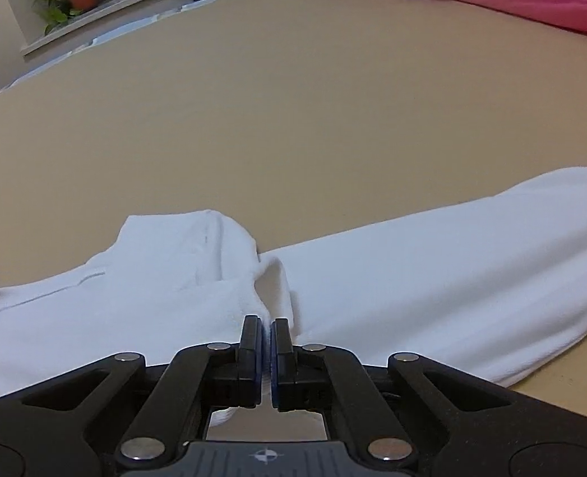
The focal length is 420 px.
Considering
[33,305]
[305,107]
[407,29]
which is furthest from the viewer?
[407,29]

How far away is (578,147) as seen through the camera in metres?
0.31

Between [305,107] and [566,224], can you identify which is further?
[305,107]

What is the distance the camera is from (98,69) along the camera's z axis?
34.15 inches

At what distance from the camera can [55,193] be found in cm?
44.5

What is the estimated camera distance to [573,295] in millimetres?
203

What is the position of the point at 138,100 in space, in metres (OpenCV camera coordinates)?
(-0.244, -0.218, 0.610)

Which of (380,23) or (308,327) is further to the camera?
(380,23)

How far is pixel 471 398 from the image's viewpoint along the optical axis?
0.08 metres

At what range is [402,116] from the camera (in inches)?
15.83

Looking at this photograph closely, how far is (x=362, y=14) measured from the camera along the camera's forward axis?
722 mm

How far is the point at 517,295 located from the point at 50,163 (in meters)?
0.58

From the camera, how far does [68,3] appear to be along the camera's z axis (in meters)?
1.93

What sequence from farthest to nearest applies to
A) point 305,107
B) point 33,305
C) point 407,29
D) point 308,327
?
point 407,29 > point 305,107 > point 33,305 > point 308,327

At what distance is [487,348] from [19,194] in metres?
0.55

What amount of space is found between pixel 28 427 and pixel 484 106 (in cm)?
44.5

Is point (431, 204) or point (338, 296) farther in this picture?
point (431, 204)

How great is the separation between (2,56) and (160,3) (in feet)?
3.03

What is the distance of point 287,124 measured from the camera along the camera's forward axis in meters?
0.43

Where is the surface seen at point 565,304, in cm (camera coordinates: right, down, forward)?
(15.3, 3.7, 20.0)

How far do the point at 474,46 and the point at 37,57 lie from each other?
2.17m

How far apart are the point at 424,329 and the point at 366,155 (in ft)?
0.66

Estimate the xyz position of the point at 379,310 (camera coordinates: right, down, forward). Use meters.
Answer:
(0.042, 0.036, 0.203)
